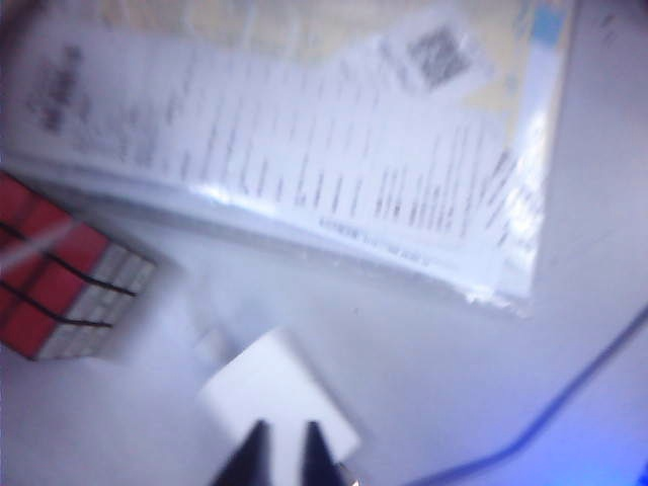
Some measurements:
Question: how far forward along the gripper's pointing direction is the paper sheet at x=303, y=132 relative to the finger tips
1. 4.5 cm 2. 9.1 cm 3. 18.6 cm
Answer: 3

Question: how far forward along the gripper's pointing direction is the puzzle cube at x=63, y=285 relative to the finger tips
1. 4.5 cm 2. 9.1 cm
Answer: 2

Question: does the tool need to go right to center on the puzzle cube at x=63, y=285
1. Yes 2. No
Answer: 2

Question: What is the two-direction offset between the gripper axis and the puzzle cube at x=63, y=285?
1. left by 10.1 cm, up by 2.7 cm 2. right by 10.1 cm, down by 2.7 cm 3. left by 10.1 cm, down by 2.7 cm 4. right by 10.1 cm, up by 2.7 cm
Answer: 3

